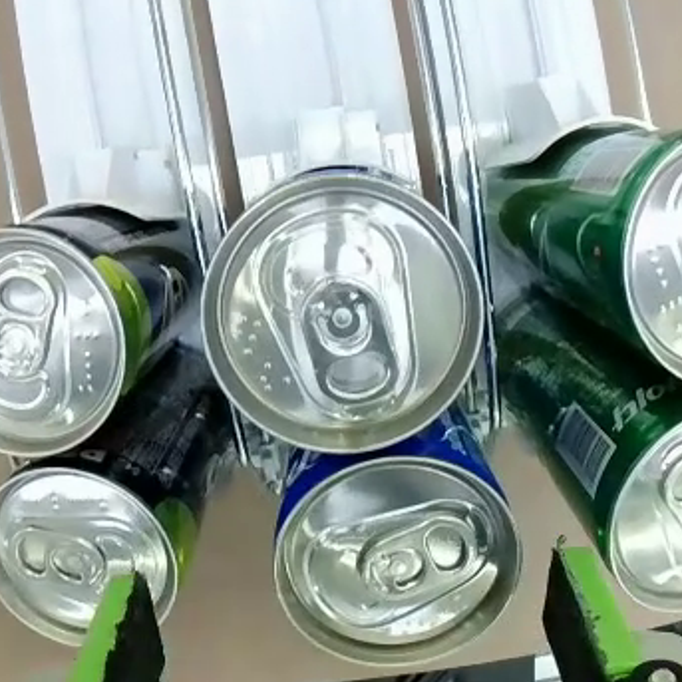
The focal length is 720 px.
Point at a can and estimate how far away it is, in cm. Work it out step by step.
Position in the image: (342, 303)
Opposite edges: (242, 413), (440, 215)
Size in pixels = sqrt((440 - 242)**2 + (413 - 215)**2) = 280 px
Real size ~ 5.1 cm
Distance = focal length * real size / size in pixels = 720 * 5.1 / 280 = 13.1 cm
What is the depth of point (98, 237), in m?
0.16
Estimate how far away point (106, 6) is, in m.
0.23
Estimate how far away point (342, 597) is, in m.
0.14
